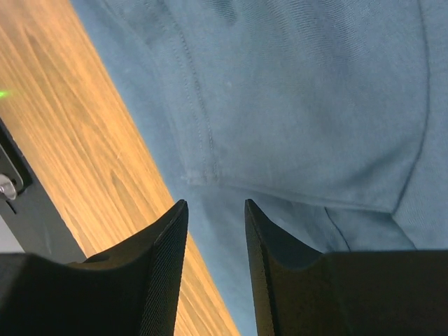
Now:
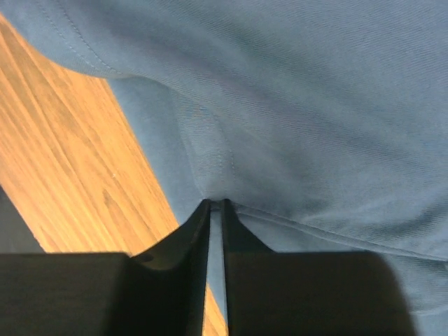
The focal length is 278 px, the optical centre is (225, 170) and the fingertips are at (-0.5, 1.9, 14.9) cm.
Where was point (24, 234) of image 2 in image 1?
[54, 215]
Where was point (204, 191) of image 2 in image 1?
[187, 167]
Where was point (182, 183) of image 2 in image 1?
[170, 158]
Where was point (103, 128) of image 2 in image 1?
[106, 115]
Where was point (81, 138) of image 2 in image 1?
[91, 126]
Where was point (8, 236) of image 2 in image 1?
[42, 219]
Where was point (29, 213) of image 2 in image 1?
[57, 196]
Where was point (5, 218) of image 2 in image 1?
[41, 203]
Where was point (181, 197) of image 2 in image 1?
[171, 171]
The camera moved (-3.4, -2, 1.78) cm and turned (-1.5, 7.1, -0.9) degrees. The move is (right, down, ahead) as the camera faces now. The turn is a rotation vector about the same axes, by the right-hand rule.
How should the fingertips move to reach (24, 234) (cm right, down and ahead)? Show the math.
Same point in image 1: (54, 215)
Lens distortion: small
With the camera's turn undone = (54, 215) rotated by (1.5, -7.1, 0.9) degrees = (2, 208)
Parallax in y = 208 - 234 = -26 px
Pixels from centre = 208 - 170 = 38 px
Depth = (focal length × move down - pixels from centre × move ahead) / parallax = (278 × (-2) - 38 × 1.78) / (-26) = (-556 - 67.64) / (-26) = -623.64 / (-26) = 24.0 cm
Right of the camera ≈ -17.6 cm
Down from the camera ≈ 5.6 cm
Offset = (right, down, depth) - fingertips = (-17.6, 5.6, 24.0) - (-0.5, 1.9, 14.9) = (-17.1, 3.7, 9.1) cm
Is that point where the fingertips would close? no
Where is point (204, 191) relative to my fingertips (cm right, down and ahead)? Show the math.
Same point in image 1: (187, 167)
Lens distortion: small
With the camera's turn undone = (187, 167) rotated by (1.5, -7.1, 0.9) degrees = (151, 159)
Parallax in x = 151 - 204 = -53 px
Pixels from centre = 151 - 225 = -74 px
Depth = (focal length × move right - pixels from centre × move ahead) / parallax = (278 × (-3.4) - (-74) × 1.78) / (-53) = (-945.2 - (-131.72)) / (-53) = -813.48 / (-53) = 15.3 cm
Right of the camera = (x - centre x) × depth / focal length = (204 - 225) × 15.3 / 278 = -1.2 cm
Down from the camera = (y - centre y) × depth / focal length = (191 - 170) × 15.3 / 278 = 1.2 cm
Offset = (right, down, depth) - fingertips = (-1.2, 1.2, 15.3) - (-0.5, 1.9, 14.9) = (-0.7, -0.7, 0.4) cm
Is that point where the fingertips would close? maybe
